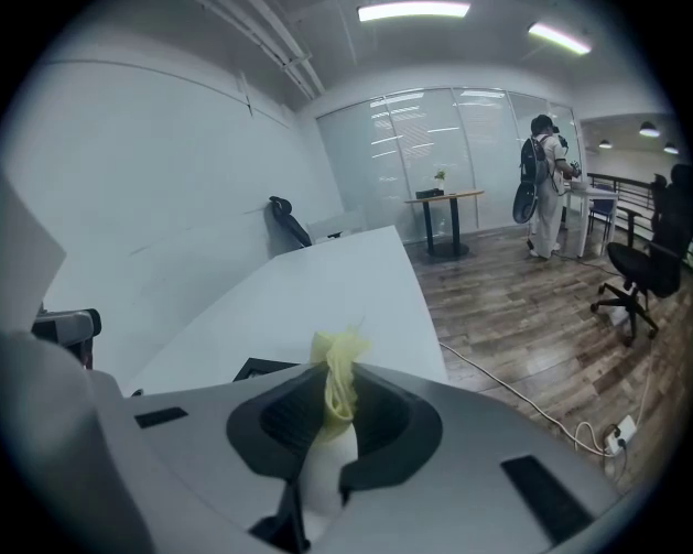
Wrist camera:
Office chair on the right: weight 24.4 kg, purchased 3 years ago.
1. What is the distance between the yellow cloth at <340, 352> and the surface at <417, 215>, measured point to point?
The distance is about 2.69 m.
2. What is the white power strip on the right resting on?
The white power strip is on the wooden floor.
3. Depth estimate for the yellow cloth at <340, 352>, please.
It's 0.10 m away.
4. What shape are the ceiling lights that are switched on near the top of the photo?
Long and rectangular
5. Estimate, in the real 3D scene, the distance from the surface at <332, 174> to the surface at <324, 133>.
~0.65 m
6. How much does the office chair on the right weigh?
24.4 kg
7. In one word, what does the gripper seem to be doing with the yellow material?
Holding
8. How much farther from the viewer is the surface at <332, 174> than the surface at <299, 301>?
It's 1.95 m farther away.
